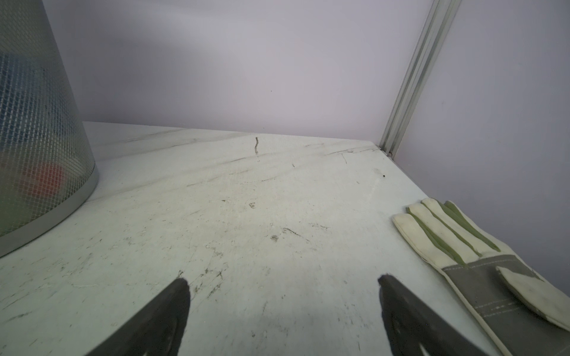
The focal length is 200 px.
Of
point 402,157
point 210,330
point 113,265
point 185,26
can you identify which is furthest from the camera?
point 402,157

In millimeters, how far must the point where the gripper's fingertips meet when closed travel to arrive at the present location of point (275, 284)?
97

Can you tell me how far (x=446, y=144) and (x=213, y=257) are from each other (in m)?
0.433

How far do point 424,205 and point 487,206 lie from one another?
0.109 meters

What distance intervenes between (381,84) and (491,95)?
185 millimetres

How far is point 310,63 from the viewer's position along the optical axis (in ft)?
1.335

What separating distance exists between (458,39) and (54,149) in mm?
594

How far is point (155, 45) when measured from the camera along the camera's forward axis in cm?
36.6

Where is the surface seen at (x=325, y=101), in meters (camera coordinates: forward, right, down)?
(0.450, 0.097, -0.148)

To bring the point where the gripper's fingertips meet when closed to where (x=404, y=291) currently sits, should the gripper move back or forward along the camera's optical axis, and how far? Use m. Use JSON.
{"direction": "back", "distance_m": 0.017}

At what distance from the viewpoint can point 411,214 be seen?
266 mm

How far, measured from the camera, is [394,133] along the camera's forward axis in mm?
480

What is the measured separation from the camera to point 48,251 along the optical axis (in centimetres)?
18.0

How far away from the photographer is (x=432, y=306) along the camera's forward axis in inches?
7.12

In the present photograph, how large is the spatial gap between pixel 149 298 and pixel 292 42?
417 mm

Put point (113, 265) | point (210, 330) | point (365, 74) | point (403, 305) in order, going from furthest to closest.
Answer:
point (365, 74)
point (113, 265)
point (210, 330)
point (403, 305)

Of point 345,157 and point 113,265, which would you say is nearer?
point 113,265

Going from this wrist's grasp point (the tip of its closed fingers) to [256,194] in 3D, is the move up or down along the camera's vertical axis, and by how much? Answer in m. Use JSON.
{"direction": "up", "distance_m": 0.022}

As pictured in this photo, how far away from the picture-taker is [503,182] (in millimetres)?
288

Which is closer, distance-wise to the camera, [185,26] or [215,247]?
[215,247]

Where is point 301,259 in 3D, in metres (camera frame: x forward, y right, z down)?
(0.204, 0.020, 0.083)

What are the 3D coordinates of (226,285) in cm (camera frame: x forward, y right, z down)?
(17.5, -4.8, 9.3)

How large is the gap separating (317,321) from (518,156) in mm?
340

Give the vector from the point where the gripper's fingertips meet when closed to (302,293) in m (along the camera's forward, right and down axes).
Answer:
(0.083, 0.019, 0.050)

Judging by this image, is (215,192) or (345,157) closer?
(215,192)

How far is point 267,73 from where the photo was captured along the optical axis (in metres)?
0.409

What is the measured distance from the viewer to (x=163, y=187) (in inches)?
10.48
